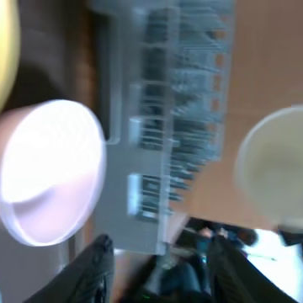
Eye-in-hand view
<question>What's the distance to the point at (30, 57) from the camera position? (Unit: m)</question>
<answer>0.243 m</answer>
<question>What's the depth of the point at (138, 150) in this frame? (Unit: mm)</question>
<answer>329 mm</answer>
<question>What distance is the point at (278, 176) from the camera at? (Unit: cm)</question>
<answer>20.8 cm</answer>
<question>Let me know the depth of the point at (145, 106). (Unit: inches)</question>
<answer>12.5 in</answer>
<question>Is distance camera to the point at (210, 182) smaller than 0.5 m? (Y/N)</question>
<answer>N</answer>
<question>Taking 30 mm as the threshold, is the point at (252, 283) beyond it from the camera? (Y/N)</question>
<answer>Y</answer>
